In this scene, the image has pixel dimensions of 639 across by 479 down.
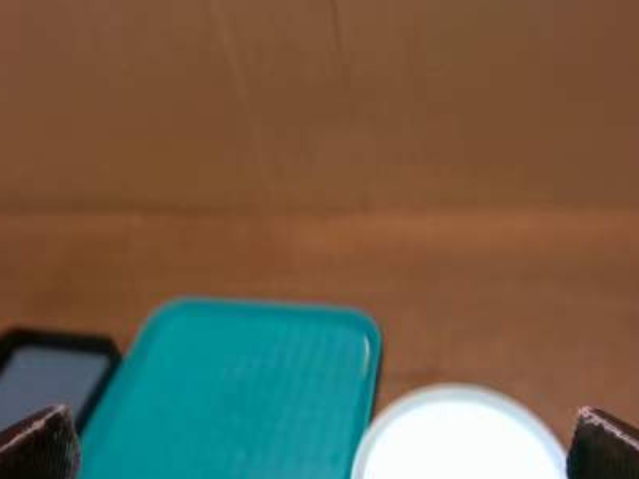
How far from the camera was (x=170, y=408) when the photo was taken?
57.2 cm

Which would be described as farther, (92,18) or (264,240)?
(264,240)

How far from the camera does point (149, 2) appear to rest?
0.60 m

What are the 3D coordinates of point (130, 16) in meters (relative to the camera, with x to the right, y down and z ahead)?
(-0.228, -0.269, 0.622)

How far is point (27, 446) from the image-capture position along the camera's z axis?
7.9 centimetres

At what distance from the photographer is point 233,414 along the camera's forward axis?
1.802 feet

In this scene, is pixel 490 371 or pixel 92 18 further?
pixel 92 18

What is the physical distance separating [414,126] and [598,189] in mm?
243

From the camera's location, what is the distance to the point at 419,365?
1.803 feet

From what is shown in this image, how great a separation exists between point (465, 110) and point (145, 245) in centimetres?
51.2

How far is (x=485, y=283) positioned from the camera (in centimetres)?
61.1

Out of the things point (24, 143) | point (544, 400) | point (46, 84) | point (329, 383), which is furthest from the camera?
point (24, 143)

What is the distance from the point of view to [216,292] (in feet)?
2.28

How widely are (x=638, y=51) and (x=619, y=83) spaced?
36mm

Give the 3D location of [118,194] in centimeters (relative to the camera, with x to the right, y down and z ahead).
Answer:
(-33.4, -7.5, 85.4)

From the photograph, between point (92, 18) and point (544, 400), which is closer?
point (544, 400)

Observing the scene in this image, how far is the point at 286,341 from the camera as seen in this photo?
0.61 metres

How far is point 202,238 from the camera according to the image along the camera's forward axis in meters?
0.79

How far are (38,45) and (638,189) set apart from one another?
2.596 feet

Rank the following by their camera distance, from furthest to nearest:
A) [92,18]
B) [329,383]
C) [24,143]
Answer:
1. [24,143]
2. [92,18]
3. [329,383]

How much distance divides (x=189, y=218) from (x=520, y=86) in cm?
52.3

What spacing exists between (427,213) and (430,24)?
262 millimetres

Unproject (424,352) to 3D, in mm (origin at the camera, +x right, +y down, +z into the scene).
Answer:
(114, 124, 560)
